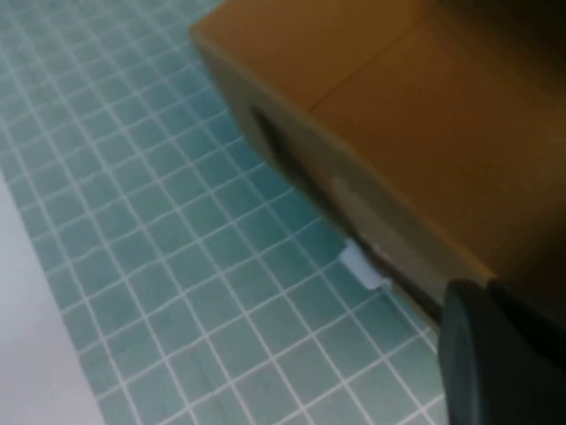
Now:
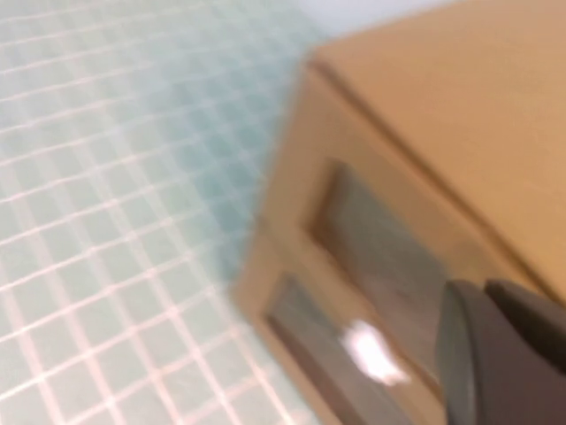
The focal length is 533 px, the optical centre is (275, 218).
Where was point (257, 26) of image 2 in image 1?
out of view
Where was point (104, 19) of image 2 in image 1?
out of view
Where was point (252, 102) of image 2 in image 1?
out of view
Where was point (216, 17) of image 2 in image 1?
out of view
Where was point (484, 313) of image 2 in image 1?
on the gripper
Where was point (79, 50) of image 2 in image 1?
out of view
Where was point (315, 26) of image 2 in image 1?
out of view
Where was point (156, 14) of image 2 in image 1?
out of view
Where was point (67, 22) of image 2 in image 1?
out of view
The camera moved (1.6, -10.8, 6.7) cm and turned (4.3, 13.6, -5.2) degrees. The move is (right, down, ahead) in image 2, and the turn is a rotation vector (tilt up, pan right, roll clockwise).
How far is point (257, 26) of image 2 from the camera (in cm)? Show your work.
In image 1: out of view, so can't triangulate
Estimated depth ≈ 72.6 cm
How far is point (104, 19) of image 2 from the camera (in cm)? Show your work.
In image 1: out of view, so can't triangulate
Estimated depth ≈ 68.2 cm
